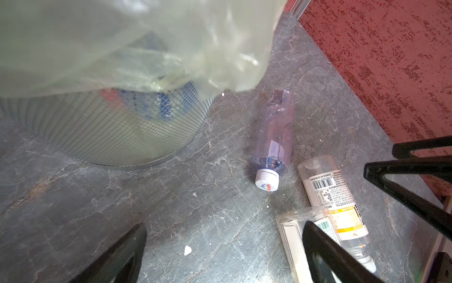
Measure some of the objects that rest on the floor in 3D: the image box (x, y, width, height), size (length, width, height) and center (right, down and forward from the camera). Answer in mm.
- clear plastic bottle: [252, 89, 43, 102]; [170, 50, 53]; [74, -7, 269] mm

